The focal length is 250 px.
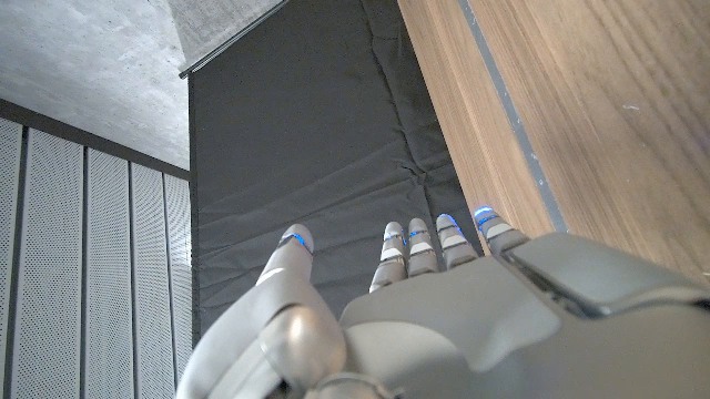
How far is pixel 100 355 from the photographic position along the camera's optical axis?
1.118 meters

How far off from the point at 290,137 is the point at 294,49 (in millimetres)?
295

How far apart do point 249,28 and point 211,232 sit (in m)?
0.727

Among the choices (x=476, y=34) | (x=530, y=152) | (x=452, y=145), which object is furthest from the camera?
(x=452, y=145)

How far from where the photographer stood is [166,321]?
1.429 metres

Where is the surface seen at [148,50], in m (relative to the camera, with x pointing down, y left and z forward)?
(-0.606, 0.850, 1.004)

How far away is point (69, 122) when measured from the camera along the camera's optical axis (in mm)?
1253

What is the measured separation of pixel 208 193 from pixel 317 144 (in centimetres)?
44.6

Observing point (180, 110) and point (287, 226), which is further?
point (180, 110)

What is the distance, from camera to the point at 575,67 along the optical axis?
0.156 m

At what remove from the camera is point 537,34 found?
18.0 cm

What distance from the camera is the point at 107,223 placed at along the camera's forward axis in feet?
4.259

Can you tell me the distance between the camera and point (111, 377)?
113.0 centimetres

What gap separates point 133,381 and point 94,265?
55.6 centimetres

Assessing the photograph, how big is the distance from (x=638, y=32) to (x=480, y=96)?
7.50 inches

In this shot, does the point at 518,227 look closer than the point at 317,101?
Yes

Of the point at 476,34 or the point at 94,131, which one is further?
the point at 94,131

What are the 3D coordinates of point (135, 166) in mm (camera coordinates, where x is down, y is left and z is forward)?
(-254, 1352, 1509)

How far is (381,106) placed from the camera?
683 millimetres

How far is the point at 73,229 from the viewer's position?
1.172m

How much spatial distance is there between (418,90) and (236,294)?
0.755m

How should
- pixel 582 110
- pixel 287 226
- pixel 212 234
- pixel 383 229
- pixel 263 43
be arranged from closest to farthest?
pixel 582 110 < pixel 383 229 < pixel 287 226 < pixel 212 234 < pixel 263 43

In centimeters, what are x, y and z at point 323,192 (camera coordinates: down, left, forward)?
(-5.2, 9.5, 71.1)
